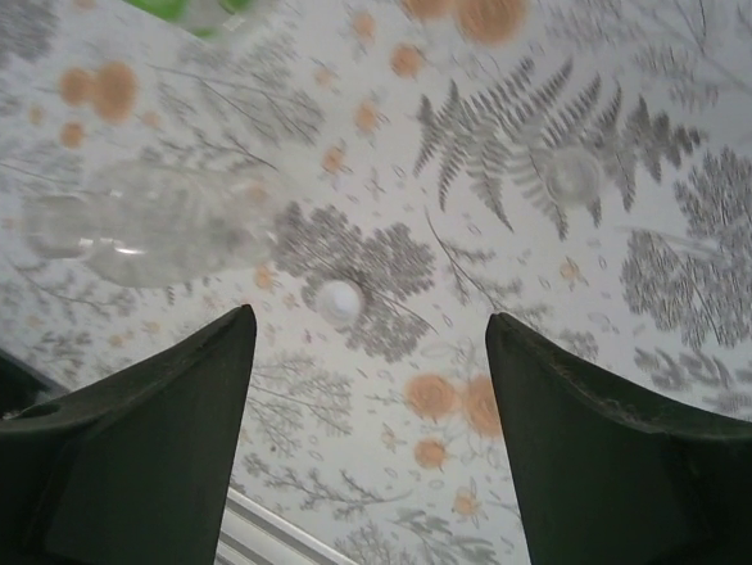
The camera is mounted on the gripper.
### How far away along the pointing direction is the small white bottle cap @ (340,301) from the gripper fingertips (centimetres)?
Around 10.3 centimetres.

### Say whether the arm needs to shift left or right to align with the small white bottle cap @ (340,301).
Left.

